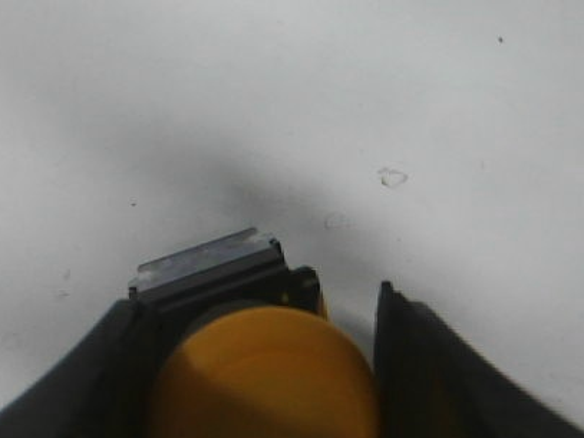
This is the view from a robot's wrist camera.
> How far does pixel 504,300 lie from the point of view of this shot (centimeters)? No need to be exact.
24 cm
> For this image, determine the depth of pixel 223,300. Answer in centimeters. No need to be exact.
14 cm
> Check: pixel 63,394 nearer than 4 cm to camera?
no
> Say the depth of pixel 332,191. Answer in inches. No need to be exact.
9 in
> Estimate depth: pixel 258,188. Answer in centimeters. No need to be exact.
22 cm
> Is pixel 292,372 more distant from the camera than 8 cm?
yes
